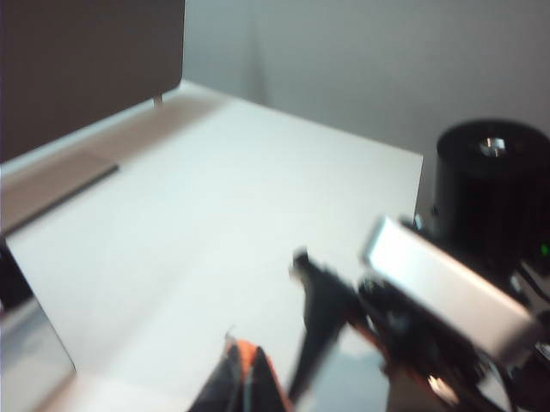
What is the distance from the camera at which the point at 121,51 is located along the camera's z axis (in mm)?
843

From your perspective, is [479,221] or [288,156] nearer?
[479,221]

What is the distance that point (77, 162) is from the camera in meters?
0.760

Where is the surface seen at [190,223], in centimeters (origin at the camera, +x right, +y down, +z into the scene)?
(-15.8, 2.9, 67.1)

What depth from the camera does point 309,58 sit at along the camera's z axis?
119.8 centimetres

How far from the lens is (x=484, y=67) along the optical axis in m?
1.041

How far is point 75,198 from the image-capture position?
2.207 ft

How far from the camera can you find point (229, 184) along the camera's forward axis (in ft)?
2.600

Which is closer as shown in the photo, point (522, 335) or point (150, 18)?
point (522, 335)

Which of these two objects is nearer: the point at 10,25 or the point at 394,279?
the point at 394,279

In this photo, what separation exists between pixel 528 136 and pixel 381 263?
143mm

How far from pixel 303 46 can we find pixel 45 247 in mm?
919

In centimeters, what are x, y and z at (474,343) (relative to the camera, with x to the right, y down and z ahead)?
(7.7, 5.5, 15.8)

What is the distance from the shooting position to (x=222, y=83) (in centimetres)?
135.4

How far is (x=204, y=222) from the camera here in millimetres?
679

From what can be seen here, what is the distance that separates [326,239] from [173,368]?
13.52 inches

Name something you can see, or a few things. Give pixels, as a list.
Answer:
- orange cloth (250,354)

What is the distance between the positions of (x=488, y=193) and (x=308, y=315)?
12.4 centimetres
